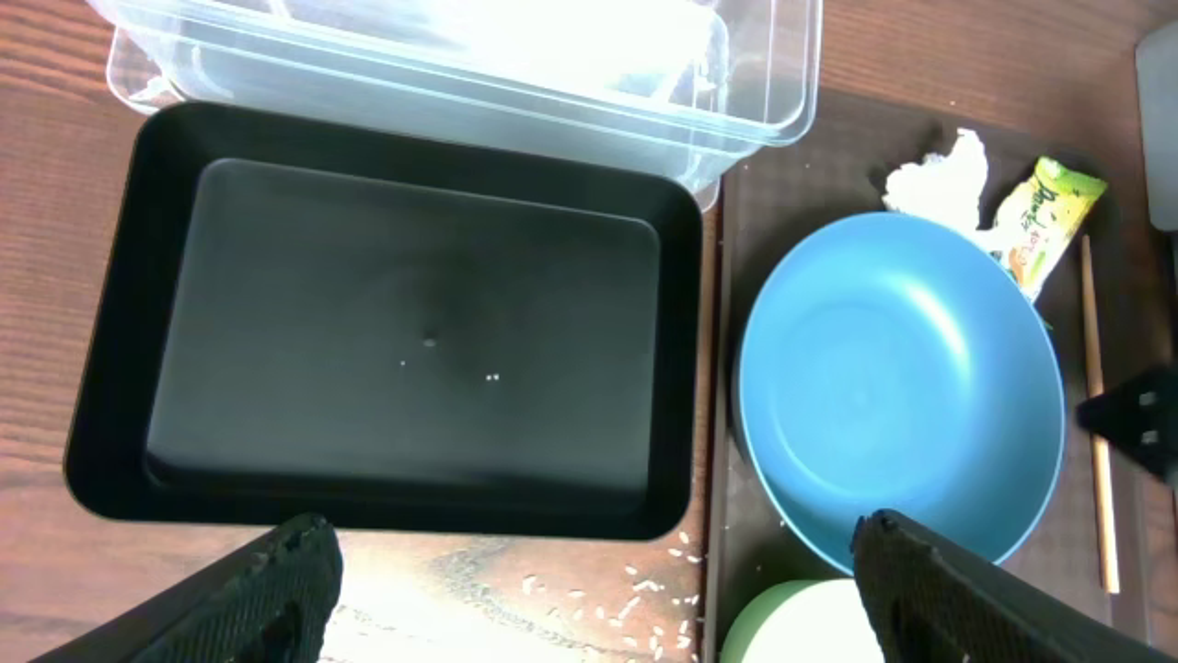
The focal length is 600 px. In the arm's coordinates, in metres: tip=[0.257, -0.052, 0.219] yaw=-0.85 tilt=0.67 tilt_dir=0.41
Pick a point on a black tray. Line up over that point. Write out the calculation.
Black tray: pixel (111, 371)
Spot straight below the gripper: (487, 471)
Gap right in the picture ≈ -0.165 m
Gap up in the picture ≈ 0.044 m
Picture right, in the arm's axes = (cos(yaw), sin(yaw)) = (cos(-0.85), sin(-0.85)) = (0.660, -0.751)
Picture up, in the arm's axes = (-sin(yaw), cos(yaw)) = (0.751, 0.660)
Move = gap right × picture right + gap up × picture up = -0.165 × (0.660, -0.751) + 0.044 × (0.751, 0.660) = (-0.076, 0.153) m
New position = tip + move = (0.257, -0.052) + (-0.076, 0.153) = (0.181, 0.101) m
Distance to move = √((-0.076)² + 0.153²) = 0.171 m
Lined up to begin with (within 0.02 m)? 0.171 ≥ 0.02, so no
